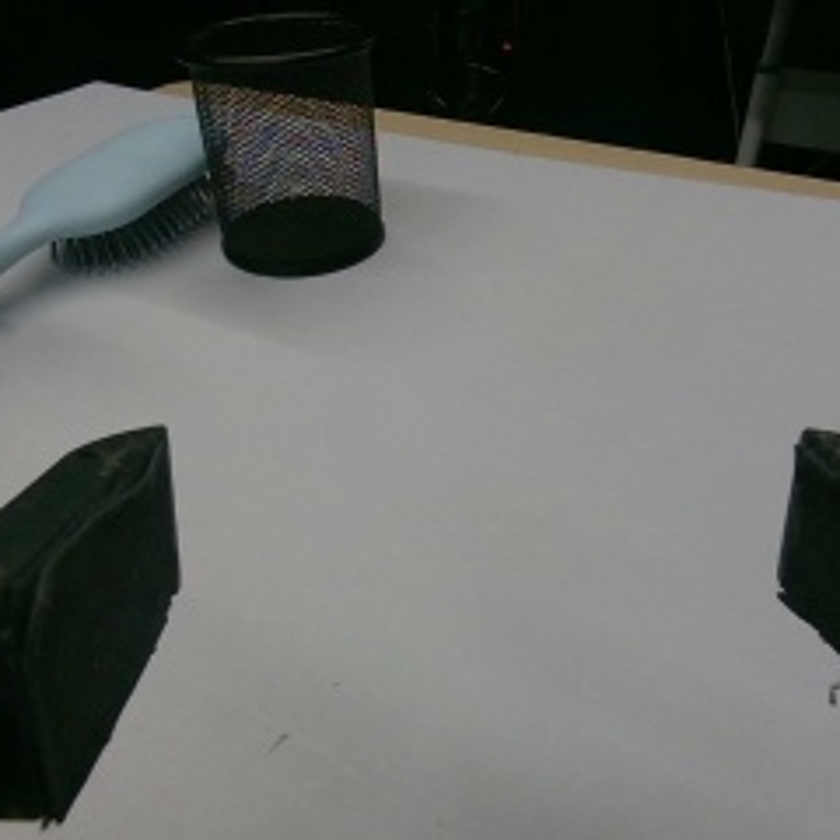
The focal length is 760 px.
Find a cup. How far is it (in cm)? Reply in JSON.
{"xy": [274, 64], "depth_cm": 29.8}
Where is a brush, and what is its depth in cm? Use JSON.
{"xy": [110, 208], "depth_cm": 35.3}
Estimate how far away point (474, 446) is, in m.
0.261
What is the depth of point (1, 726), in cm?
6.3
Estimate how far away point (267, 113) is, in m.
0.314
